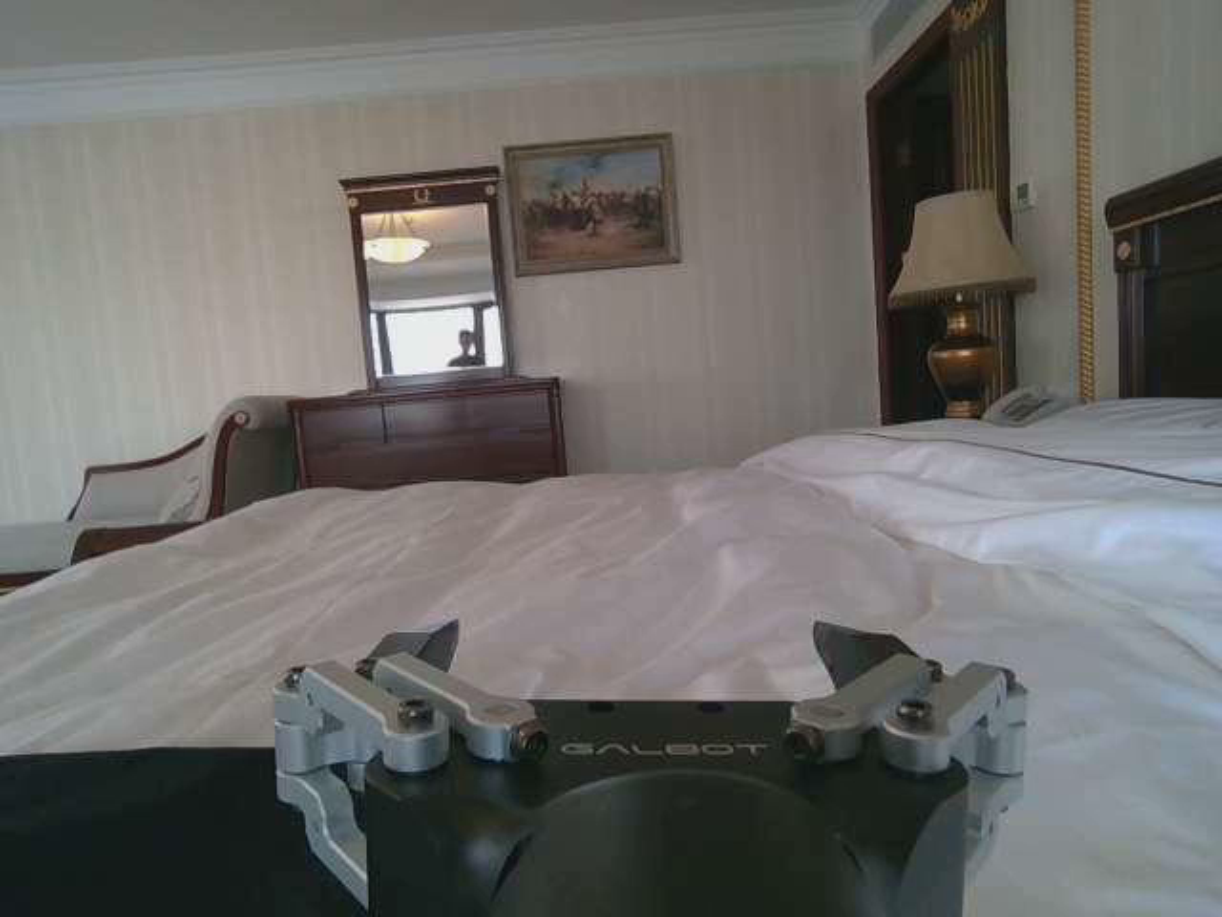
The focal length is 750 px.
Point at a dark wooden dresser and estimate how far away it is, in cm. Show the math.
Position in the image: (464, 430)
Edges: (299, 452), (559, 425)
Apparent span = sqrt((559 - 299)**2 + (452 - 425)**2) = 261 px
Actual span ~ 112.1 cm
Distance from the camera = focal length * actual span / apparent span = 750 * 112.1 / 261 = 322.1 cm
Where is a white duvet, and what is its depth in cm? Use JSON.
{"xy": [951, 535], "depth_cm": 80.7}
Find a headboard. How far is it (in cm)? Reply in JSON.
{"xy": [1165, 224], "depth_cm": 176.7}
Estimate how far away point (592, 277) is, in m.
3.65
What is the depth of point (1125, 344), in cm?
189.3
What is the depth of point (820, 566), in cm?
73.2
